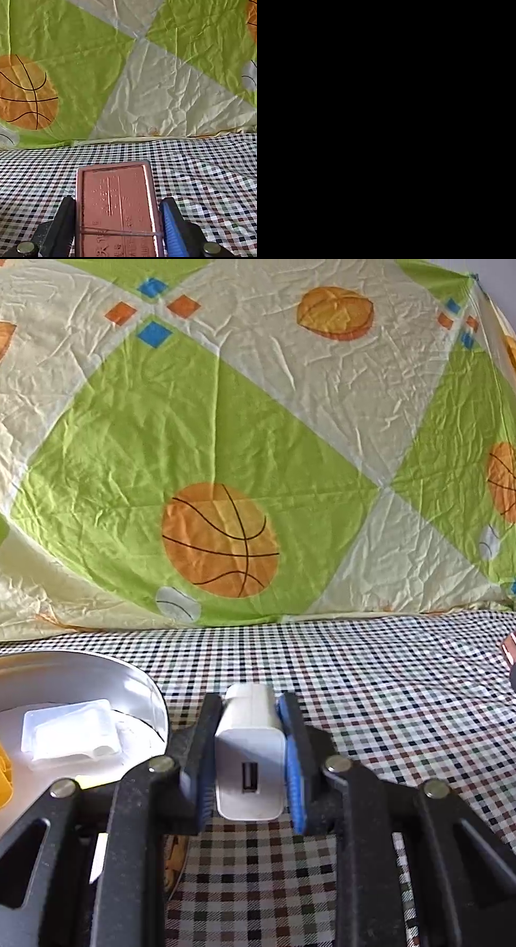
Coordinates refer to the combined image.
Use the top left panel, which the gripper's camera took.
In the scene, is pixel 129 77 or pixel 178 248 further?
pixel 129 77

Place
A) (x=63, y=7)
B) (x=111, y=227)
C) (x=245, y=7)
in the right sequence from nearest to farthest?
(x=111, y=227) < (x=63, y=7) < (x=245, y=7)

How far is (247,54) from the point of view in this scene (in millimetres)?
434

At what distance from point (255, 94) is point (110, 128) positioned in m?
0.333

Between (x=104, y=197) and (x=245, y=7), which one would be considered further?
(x=245, y=7)

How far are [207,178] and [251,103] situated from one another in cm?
23.9

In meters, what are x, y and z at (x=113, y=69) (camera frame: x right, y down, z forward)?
(-0.027, -0.110, 0.424)

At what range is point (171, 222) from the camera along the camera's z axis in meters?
0.095

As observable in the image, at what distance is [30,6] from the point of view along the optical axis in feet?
1.194

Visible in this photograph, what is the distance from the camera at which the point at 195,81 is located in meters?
0.446

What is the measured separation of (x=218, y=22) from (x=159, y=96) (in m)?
0.201

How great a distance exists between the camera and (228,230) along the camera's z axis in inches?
8.71

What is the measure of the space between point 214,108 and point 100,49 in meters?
0.259

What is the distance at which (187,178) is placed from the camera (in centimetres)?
33.8

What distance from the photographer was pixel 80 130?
461 mm

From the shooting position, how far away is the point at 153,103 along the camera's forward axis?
45.4cm

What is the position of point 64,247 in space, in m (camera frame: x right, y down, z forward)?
(-0.027, 0.050, 0.086)

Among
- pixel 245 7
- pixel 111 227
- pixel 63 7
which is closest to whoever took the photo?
pixel 111 227

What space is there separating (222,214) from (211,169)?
4.25 inches

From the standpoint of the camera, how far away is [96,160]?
0.407m

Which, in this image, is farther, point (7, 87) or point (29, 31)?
point (7, 87)

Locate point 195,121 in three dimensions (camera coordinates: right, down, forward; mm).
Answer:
(140, -15, 472)

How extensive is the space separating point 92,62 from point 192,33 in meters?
0.202
